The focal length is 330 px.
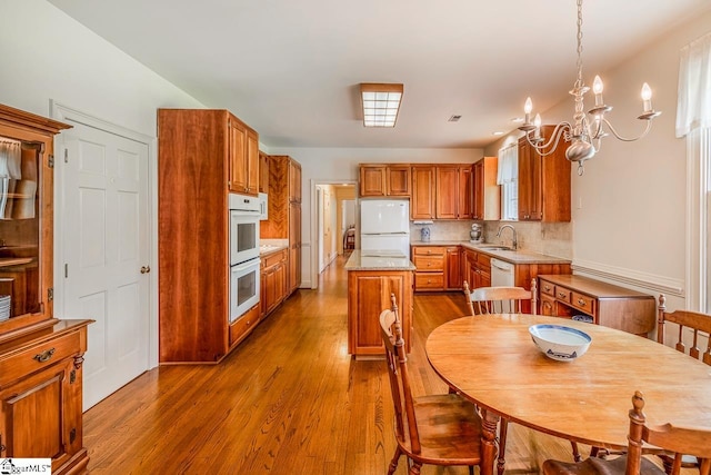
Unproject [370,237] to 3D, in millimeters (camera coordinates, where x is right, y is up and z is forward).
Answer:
(267, 0, 5820)

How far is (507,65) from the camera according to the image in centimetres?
288

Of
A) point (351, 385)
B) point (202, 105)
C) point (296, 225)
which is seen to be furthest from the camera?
point (296, 225)

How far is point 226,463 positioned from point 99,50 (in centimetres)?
295

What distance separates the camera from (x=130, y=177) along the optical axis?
2732 mm

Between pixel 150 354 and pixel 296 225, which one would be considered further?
pixel 296 225

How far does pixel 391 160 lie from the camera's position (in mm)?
6234

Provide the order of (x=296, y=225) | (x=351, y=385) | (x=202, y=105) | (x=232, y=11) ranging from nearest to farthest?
(x=232, y=11)
(x=351, y=385)
(x=202, y=105)
(x=296, y=225)

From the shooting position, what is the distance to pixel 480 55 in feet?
8.87

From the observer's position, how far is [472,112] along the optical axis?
4203 millimetres

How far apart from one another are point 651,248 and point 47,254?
13.0 ft

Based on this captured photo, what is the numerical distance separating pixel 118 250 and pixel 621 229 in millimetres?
4243

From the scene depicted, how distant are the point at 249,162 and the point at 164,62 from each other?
115 cm

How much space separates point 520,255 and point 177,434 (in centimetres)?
398

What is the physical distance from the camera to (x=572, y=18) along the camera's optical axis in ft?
7.18

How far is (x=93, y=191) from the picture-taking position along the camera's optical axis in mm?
2385

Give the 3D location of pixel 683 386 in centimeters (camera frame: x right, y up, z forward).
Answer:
(117, -53, 116)

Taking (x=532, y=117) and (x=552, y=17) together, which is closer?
(x=552, y=17)

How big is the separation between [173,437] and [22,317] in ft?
3.57

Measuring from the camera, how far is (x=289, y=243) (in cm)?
548

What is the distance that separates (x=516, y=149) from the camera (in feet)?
15.0

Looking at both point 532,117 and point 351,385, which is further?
point 532,117

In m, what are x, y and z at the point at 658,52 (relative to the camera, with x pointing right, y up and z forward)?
(2.30, 1.40, 2.48)
